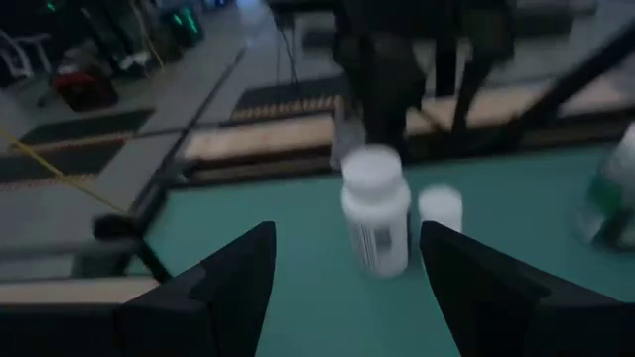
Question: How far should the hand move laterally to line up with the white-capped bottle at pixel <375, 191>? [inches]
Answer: right 1.4 inches

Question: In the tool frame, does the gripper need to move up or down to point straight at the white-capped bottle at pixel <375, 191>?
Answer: down

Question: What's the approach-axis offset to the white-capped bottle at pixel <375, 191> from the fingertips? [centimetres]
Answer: 15.5 centimetres

